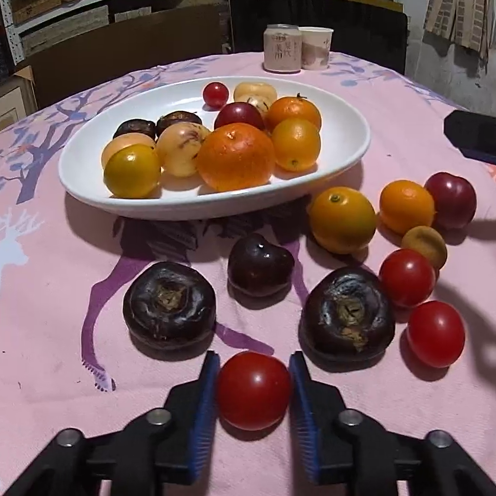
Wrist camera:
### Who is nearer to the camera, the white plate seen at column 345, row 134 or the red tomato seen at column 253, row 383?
Looks like the red tomato.

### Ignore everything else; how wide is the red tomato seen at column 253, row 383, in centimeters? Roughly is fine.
Just about 3 centimeters.

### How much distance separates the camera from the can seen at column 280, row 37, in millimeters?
It's about 361 millimeters away.

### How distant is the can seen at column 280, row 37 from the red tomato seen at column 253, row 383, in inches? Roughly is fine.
approx 20 inches

